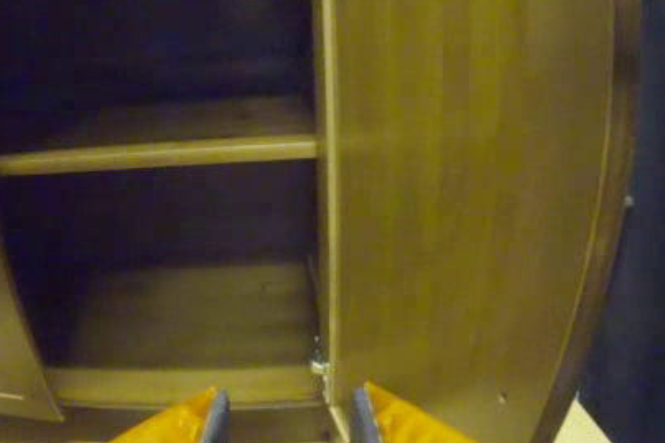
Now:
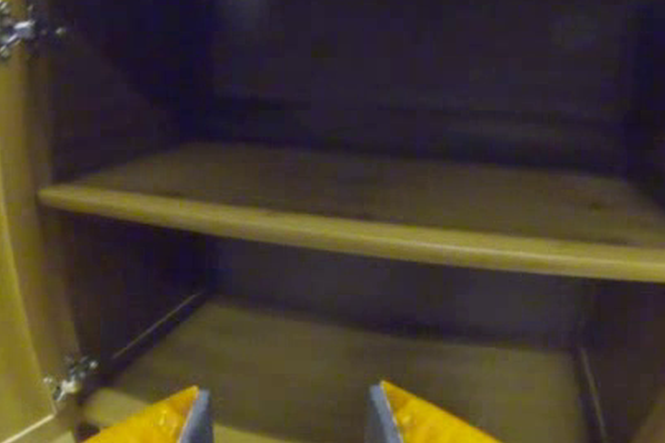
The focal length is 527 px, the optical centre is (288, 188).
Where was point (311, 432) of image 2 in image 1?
[61, 359]
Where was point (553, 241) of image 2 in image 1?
[162, 145]
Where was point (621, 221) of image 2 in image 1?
[242, 125]
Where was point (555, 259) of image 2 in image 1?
[154, 157]
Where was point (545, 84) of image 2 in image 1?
[204, 29]
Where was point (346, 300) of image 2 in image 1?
[84, 248]
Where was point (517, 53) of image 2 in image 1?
[175, 7]
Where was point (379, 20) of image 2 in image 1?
out of view
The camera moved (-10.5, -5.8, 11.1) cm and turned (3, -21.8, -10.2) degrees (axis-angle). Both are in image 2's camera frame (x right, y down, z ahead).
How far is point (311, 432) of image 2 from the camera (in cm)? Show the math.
In image 1: (61, 359)
Lens distortion: too large to triangulate
Depth by eye ≈ 48.1 cm
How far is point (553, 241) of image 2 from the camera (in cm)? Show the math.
In image 1: (162, 145)
Lens distortion: too large to triangulate
Depth by eye ≈ 30.6 cm
